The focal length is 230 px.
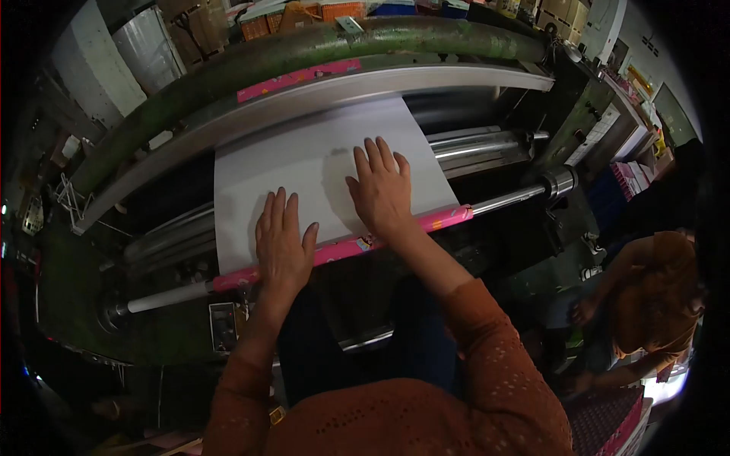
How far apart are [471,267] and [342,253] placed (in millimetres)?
691

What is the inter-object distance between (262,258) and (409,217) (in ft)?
0.724

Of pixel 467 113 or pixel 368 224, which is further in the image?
pixel 467 113

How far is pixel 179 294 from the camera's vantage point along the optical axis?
327mm

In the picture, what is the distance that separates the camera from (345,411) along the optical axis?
217 mm

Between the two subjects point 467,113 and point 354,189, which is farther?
point 467,113

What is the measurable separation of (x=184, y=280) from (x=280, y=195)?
686 mm

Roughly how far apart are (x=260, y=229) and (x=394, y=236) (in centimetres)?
20.0

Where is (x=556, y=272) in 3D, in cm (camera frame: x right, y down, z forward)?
(125.4, 25.7, 105.5)

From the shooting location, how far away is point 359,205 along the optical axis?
0.341 m

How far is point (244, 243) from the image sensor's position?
1.291ft

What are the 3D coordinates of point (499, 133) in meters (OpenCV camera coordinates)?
(0.352, -0.246, 0.465)

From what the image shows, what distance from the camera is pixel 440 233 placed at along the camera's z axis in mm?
813

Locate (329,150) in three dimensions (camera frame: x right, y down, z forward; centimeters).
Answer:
(-5.7, -16.2, 44.3)

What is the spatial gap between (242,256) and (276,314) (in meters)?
0.146

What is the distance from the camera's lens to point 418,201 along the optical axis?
0.414 metres

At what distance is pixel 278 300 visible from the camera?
0.997 ft

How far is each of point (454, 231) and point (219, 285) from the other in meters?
0.751

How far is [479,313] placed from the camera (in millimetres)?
269

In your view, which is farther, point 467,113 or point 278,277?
point 467,113

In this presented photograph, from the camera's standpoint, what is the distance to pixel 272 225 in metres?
0.323
